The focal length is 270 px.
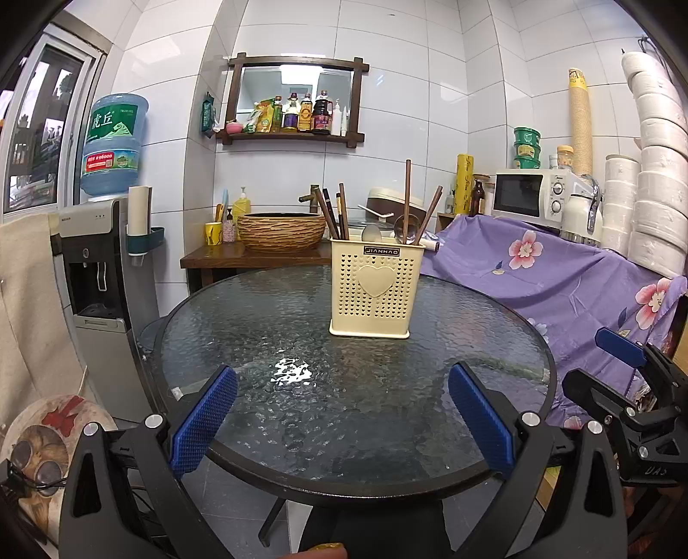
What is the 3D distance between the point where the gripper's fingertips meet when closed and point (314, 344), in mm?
280

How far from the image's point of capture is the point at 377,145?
1.313m

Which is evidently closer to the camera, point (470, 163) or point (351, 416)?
point (351, 416)

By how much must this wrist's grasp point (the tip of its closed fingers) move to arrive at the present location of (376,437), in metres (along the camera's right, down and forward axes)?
(0.034, 0.114, 0.103)

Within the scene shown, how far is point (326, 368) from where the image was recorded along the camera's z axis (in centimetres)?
34.6

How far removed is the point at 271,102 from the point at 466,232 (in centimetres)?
118.2

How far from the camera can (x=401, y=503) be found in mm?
165

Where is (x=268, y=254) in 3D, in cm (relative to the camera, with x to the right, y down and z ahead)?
(-29.0, -13.7, 99.5)

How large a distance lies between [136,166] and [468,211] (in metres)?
1.621

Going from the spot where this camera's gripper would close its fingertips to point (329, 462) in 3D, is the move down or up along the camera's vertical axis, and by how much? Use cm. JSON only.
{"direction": "down", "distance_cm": 12.1}

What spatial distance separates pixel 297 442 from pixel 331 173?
1344 mm

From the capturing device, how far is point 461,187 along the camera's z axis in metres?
1.289

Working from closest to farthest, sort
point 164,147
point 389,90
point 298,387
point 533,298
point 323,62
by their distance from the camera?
point 298,387, point 533,298, point 164,147, point 323,62, point 389,90

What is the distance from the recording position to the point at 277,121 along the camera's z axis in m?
1.109

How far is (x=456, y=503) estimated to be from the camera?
594mm

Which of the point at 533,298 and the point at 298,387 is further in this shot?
the point at 533,298

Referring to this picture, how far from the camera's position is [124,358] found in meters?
0.717

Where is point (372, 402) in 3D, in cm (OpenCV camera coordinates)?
(3.4, 13.1, 28.7)

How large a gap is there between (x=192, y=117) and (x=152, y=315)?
2.789ft

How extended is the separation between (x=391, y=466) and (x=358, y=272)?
27.2 centimetres

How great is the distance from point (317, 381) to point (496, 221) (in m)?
1.089

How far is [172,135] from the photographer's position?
0.757 m

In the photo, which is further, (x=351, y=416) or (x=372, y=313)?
(x=372, y=313)

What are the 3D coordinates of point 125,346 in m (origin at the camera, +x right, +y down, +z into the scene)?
(-0.804, 0.211, 0.707)

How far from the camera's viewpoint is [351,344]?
411 millimetres

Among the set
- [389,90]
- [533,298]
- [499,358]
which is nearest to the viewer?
[499,358]

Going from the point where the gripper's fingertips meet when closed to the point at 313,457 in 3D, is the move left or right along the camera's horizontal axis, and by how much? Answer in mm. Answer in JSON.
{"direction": "left", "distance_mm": 27}
